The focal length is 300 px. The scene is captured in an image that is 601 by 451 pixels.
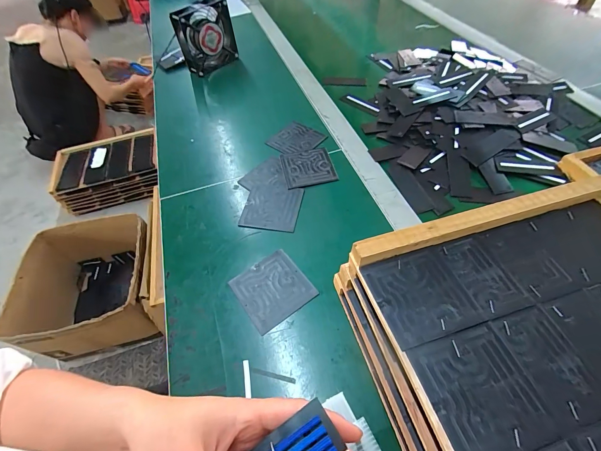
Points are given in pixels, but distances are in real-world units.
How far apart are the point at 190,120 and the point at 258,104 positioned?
0.456 feet

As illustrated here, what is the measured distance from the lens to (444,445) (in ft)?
0.644

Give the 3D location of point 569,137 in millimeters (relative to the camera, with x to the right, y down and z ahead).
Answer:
(446, -146, 491)

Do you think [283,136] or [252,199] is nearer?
[252,199]

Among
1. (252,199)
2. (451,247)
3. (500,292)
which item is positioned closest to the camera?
(500,292)

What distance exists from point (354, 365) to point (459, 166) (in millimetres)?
341

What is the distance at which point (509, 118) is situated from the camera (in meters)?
0.494

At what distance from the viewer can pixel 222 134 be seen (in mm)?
544

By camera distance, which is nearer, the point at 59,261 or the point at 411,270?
the point at 411,270

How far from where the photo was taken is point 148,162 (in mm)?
1351

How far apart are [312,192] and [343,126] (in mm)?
165

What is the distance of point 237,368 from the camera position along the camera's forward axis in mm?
303

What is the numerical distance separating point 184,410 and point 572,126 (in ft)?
2.267

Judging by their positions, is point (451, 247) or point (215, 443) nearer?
point (215, 443)

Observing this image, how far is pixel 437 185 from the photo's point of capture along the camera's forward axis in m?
0.438

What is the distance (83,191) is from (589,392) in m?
1.630

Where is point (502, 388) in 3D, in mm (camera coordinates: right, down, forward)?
(147, 119, 216)

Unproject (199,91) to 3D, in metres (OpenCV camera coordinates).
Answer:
(-0.227, -0.301, 0.663)

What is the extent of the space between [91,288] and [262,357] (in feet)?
3.771

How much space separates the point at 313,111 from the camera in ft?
1.796

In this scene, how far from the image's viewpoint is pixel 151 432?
0.199 meters

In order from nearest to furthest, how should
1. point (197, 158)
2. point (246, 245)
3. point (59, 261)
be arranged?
point (246, 245), point (197, 158), point (59, 261)

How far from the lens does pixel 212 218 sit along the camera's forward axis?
0.425m
